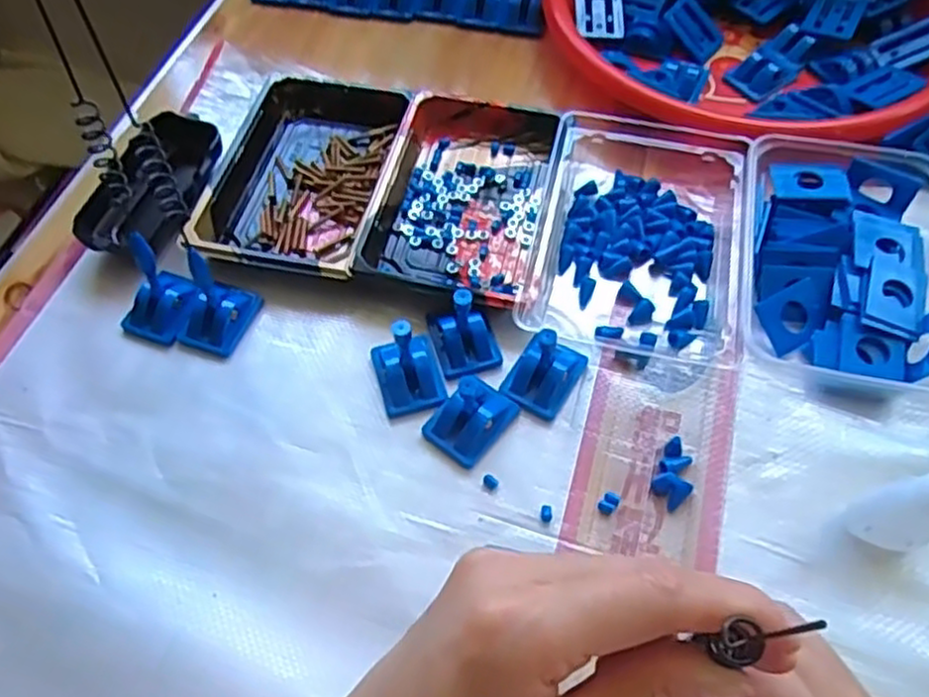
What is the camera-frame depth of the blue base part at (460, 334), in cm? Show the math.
Opposite edges: (455, 290), (485, 371)
True size across the view: about 4.7 cm
Apparent size = sqrt((485 - 455)^2 + (371 - 290)^2) = 86 px
Focal length: about 730 px
Depth = focal length * true size / apparent size = 730 * 4.7 / 86 = 39.9 cm
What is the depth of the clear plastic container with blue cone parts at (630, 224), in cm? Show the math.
Opposite edges: (643, 121), (643, 359)
True size across the view: about 14.2 cm
Apparent size = 359 - 121 = 238 px
Depth = focal length * true size / apparent size = 730 * 14.2 / 238 = 43.6 cm
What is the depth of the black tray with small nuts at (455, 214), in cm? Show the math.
Opposite edges: (482, 102), (433, 289)
True size across the view: about 12.1 cm
Apparent size = sqrt((482 - 433)^2 + (289 - 102)^2) = 193 px
Depth = focal length * true size / apparent size = 730 * 12.1 / 193 = 45.8 cm
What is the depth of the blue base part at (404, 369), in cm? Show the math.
Opposite edges: (395, 321), (421, 411)
True size across the view: about 5.0 cm
Apparent size = sqrt((421 - 395)^2 + (411 - 321)^2) = 94 px
Depth = focal length * true size / apparent size = 730 * 5.0 / 94 = 38.8 cm
